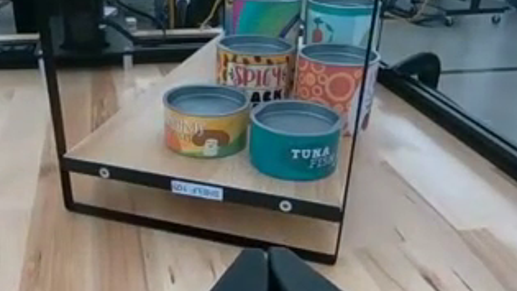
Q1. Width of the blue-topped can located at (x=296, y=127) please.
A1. Looks like 2.4 inches.

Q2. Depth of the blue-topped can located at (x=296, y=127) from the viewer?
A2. It's roughly 14.8 inches from the lens.

